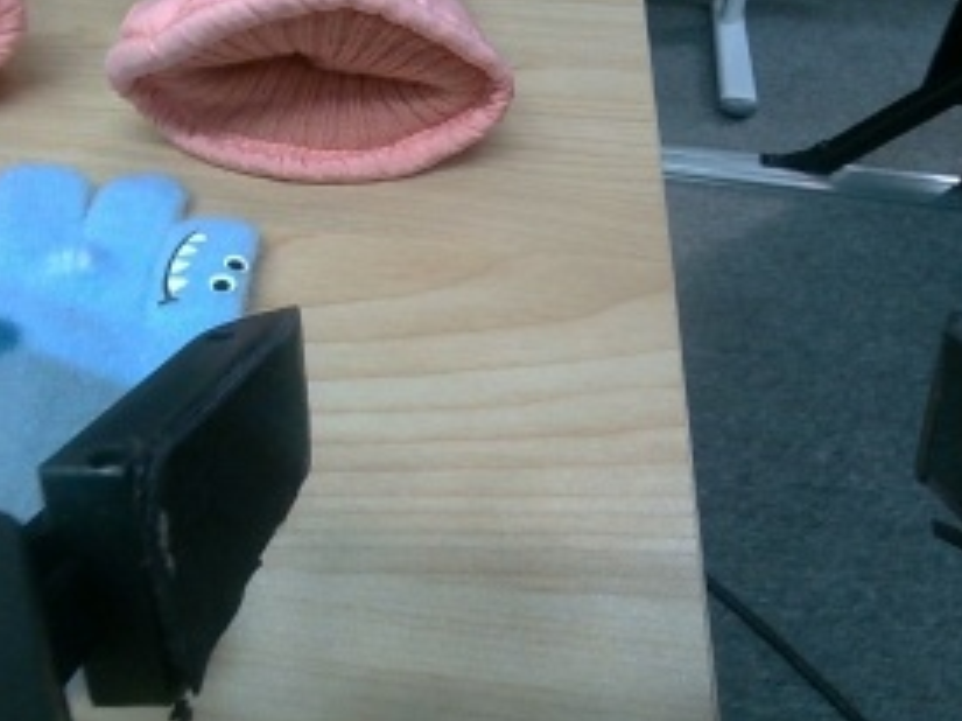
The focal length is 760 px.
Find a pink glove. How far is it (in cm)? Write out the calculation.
Location: (306, 61)
Opposite edges: (120, 40), (484, 40)
Apparent size = 484 − 120 = 364 px
Real size ≈ 8.8 cm
Distance = focal length × real size ÷ apparent size = 760 × 8.8 ÷ 364 = 18.4 cm
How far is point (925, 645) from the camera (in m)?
0.75
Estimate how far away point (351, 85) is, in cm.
19.6
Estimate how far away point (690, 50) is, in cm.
160.9
